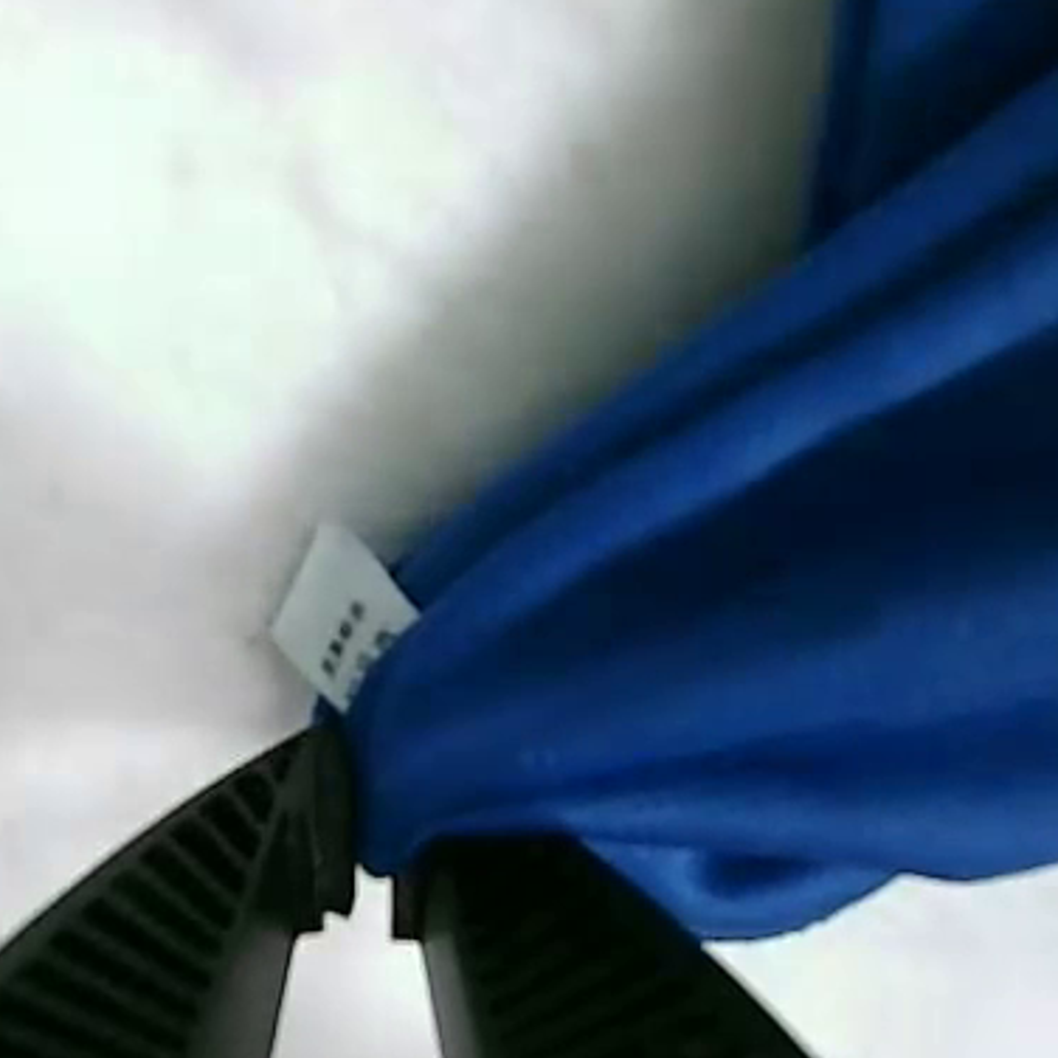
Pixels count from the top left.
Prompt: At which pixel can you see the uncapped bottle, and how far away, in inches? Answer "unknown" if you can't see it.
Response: unknown

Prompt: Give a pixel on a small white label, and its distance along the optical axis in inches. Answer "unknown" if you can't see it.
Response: (341, 623), 4.6 inches

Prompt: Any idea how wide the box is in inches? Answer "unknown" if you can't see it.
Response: unknown

